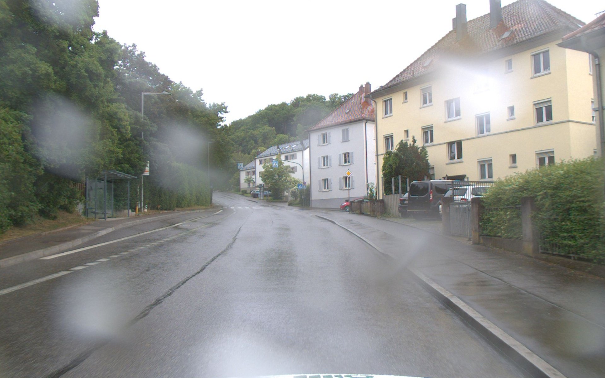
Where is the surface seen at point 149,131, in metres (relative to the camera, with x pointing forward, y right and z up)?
(34.65, -10.77, 3.56)

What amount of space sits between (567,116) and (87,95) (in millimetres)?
24245

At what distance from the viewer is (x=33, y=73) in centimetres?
1542

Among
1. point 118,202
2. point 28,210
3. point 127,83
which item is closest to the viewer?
point 28,210

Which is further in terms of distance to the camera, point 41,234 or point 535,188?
point 41,234

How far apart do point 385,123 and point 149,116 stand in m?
18.3

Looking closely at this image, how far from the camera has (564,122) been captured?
28.1m

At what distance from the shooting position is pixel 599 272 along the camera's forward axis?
8.08 metres

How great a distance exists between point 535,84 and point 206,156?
45368 mm

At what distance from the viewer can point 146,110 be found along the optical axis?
3828 centimetres

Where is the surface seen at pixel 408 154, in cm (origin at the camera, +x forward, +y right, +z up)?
(3303, 657, 193)

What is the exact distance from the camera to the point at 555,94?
28576 mm

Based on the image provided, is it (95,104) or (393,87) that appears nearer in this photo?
(95,104)

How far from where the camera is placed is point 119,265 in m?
10.7

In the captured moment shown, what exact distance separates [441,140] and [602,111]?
21.6m

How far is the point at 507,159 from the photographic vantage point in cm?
3112

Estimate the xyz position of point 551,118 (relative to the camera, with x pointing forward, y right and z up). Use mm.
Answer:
(28902, 13847, 3636)

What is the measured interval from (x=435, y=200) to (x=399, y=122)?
1656cm

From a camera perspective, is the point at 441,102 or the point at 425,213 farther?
the point at 441,102

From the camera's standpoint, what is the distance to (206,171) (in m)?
68.0

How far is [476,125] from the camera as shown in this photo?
3316cm

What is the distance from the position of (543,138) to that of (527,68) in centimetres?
413

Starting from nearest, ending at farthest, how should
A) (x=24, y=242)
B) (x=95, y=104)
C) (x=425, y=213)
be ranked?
(x=24, y=242), (x=95, y=104), (x=425, y=213)
